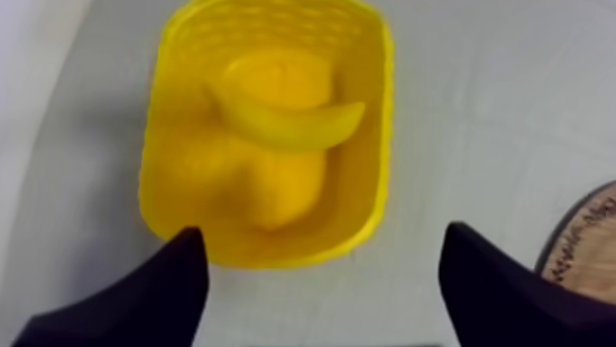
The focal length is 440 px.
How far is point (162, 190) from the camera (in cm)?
34.0
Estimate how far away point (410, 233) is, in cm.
43.3
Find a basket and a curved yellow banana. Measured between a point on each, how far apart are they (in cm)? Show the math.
Basket: at (265, 170), depth ~ 43.5 cm
Curved yellow banana: at (306, 130), depth ~ 43.1 cm
Difference in the image plane ~ 5.7 cm
Depth difference = 43.5 - 43.1 = 0.4 cm
Total distance = sqrt(difference in the image plane**2 + depth difference**2) = sqrt(5.7**2 + 0.4**2) = 5.7 cm
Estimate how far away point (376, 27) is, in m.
0.35
